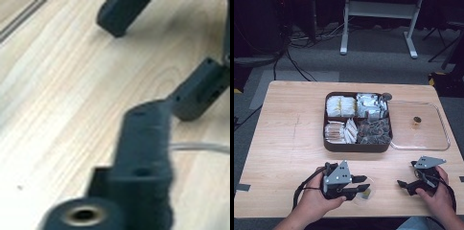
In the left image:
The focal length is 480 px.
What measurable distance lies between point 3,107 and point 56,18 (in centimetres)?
9.8

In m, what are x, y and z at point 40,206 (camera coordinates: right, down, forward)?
(-0.036, 0.046, 0.242)

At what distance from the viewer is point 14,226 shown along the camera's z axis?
0.234 meters

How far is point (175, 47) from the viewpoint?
1.119 feet

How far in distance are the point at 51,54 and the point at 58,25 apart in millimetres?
34

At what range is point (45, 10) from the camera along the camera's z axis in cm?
37.3

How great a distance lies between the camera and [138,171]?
8.5 centimetres

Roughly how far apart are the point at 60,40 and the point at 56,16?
0.098ft

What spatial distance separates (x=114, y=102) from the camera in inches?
11.76

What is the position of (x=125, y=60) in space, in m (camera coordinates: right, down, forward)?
(0.008, -0.036, 0.330)

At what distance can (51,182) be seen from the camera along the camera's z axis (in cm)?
25.3

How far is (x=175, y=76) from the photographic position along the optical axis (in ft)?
1.040

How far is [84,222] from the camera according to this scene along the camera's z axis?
0.258ft

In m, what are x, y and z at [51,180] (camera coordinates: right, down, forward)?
(-0.032, 0.034, 0.255)

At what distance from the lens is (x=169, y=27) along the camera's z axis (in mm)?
358
